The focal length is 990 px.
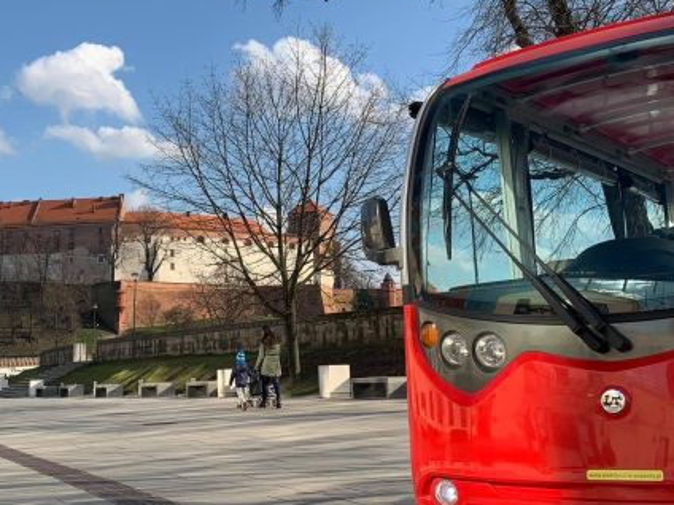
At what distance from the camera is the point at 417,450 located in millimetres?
4719

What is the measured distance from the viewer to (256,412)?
23039 mm

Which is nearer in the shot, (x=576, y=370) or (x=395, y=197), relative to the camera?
(x=576, y=370)

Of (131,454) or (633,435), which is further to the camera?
(131,454)

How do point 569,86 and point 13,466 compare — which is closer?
point 569,86

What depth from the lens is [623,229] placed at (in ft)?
15.0

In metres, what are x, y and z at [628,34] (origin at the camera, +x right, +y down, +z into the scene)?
(1.36, -1.03, 4.66)

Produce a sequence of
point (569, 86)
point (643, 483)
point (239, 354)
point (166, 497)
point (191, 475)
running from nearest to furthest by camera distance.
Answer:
1. point (643, 483)
2. point (569, 86)
3. point (166, 497)
4. point (191, 475)
5. point (239, 354)

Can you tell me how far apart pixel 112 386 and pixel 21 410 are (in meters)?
11.1

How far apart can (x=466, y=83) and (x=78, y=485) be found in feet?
23.5

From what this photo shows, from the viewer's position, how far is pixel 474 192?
483 centimetres

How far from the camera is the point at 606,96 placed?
4.76 m

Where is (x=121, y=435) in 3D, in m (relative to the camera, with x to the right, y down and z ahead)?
(-3.83, 3.24, 17.60)

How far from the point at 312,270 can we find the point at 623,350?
28303mm

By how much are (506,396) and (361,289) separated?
36.1m

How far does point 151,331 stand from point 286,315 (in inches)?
1253

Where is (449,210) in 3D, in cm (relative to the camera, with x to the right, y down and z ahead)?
(54, -21, 482)

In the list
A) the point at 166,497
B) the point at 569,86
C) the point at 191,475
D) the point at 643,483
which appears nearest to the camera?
the point at 643,483

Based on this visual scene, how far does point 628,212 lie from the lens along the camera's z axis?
4671mm

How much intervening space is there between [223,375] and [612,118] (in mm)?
28530

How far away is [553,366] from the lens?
164 inches

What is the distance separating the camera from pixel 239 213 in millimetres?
32763

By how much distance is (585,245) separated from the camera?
4540 millimetres
